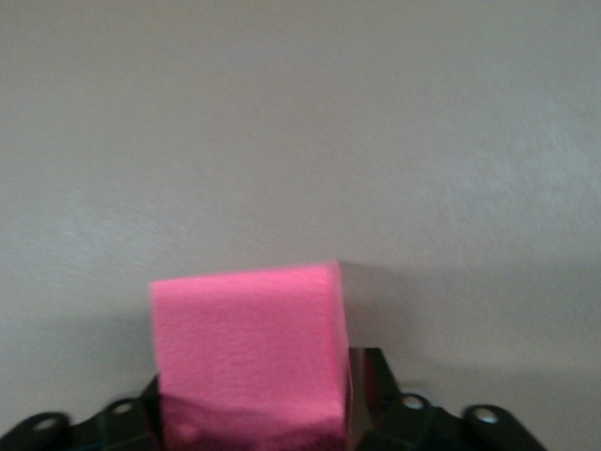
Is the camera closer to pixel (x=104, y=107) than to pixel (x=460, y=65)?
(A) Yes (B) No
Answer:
B
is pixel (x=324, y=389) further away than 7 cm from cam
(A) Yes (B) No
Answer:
A
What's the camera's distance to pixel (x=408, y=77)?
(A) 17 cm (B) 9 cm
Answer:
A
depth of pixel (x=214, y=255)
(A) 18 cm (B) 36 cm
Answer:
A
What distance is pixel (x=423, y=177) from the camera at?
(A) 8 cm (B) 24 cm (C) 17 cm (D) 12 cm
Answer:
C
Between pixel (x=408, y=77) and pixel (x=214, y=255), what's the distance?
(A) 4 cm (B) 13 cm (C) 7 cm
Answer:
B
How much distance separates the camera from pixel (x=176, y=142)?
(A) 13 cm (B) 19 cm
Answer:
B
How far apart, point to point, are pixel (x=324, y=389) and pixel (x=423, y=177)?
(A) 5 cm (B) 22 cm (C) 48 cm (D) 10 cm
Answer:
D
